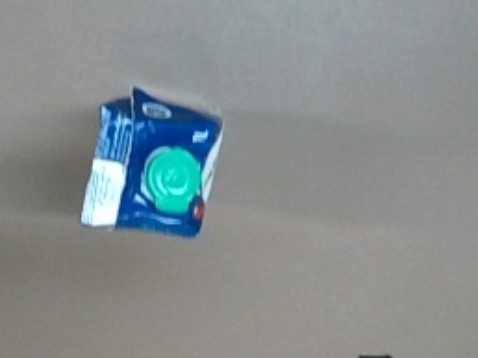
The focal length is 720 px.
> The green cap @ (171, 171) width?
roughly 3.7 centimetres
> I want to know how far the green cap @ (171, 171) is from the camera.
About 47.5 centimetres from the camera.
